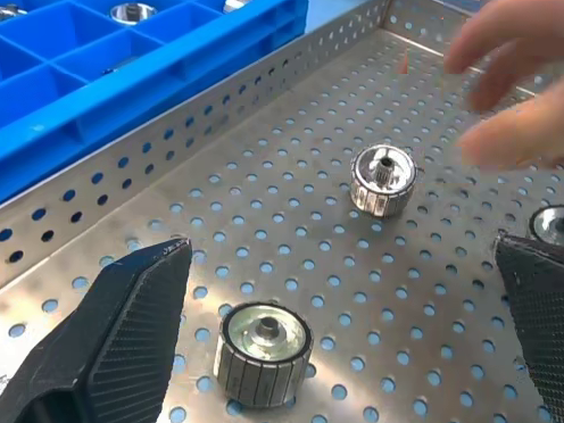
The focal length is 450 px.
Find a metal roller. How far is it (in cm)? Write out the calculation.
Position in the image: (266, 342)
Endpoints: (249, 405), (274, 304)
Size in the image = sqrt((274 - 249)**2 + (405 - 304)**2) = 104 px
True size ~ 4.2 cm
Distance = focal length * true size / size in the image = 450 * 4.2 / 104 = 18.2 cm
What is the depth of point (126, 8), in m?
0.318
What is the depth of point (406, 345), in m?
0.213
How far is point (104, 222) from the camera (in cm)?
23.7
